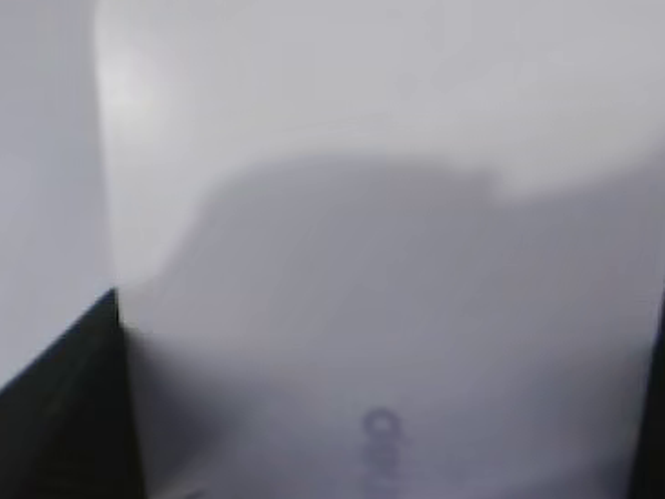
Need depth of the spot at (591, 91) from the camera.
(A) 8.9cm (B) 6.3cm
A

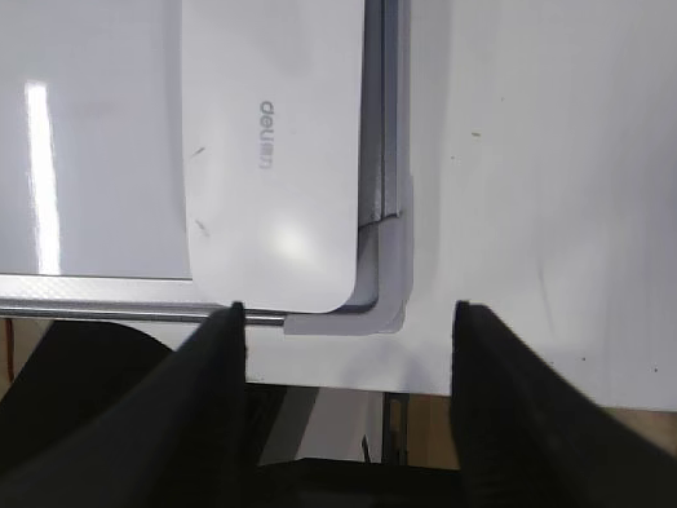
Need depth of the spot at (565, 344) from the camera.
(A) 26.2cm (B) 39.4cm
A

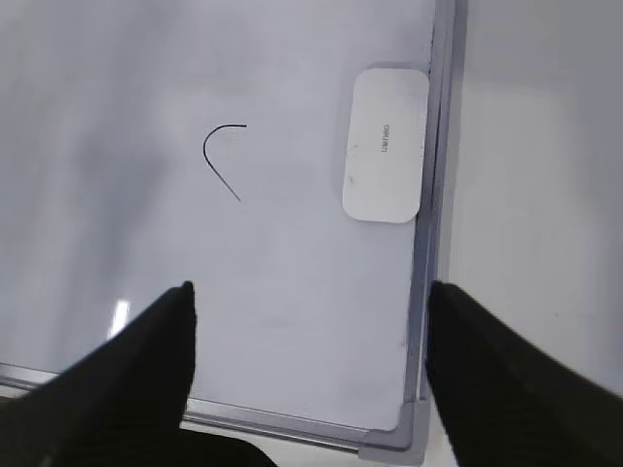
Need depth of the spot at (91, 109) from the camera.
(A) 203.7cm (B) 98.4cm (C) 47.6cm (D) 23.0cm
C

